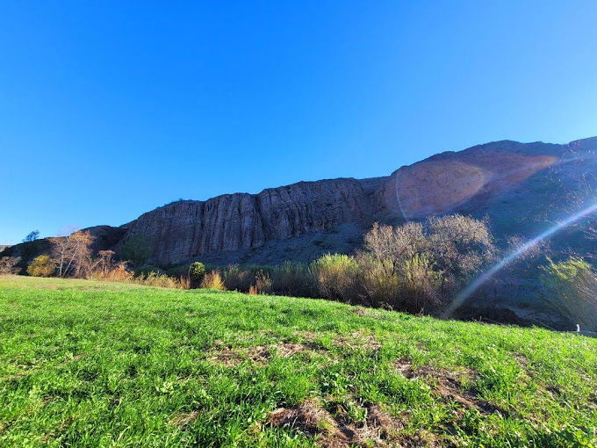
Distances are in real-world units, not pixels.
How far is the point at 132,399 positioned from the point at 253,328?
2.78 meters

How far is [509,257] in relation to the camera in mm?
15891

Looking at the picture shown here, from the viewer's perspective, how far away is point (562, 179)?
2673cm

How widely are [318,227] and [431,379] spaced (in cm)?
3806

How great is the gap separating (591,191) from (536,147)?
133 feet

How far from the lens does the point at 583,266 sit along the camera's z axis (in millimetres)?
8867

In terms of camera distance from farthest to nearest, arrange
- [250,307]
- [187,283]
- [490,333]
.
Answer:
1. [187,283]
2. [250,307]
3. [490,333]

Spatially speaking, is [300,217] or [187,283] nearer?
[187,283]

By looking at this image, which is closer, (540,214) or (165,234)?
(540,214)

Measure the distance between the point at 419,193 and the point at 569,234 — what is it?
61.6ft

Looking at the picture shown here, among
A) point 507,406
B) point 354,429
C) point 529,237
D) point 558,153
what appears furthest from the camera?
point 558,153

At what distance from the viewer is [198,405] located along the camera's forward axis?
239 cm

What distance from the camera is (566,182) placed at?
26.2 meters

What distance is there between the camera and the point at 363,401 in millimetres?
2576

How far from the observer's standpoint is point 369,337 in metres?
4.79

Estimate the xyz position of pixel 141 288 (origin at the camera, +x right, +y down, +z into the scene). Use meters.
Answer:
(-7.93, 3.27, 13.05)

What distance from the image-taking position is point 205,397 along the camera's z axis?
8.11 feet

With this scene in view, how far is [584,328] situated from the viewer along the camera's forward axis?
346 inches

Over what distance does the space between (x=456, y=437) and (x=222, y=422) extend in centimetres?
192

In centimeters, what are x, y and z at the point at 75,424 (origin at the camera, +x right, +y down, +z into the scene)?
(-175, 157, 202)

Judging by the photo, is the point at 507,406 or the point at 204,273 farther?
the point at 204,273

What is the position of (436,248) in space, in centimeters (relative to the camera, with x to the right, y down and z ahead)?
(786, 137, 1467)

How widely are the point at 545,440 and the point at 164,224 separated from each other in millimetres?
53159
